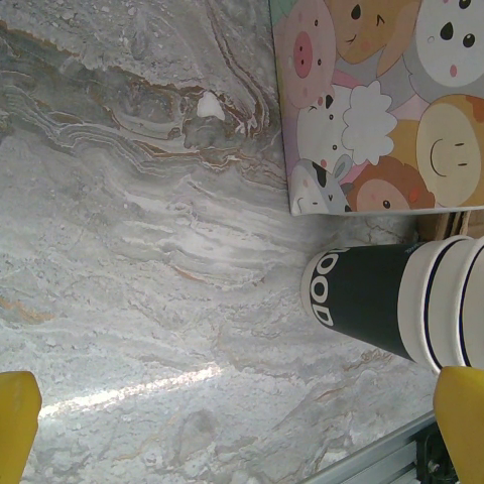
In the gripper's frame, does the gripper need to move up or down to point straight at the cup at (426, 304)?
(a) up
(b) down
b
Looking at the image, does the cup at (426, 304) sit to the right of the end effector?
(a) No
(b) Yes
b
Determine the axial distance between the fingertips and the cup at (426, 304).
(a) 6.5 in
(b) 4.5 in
b
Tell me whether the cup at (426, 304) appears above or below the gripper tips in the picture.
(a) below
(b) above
b
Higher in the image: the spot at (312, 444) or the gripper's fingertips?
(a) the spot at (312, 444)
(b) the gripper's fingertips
b
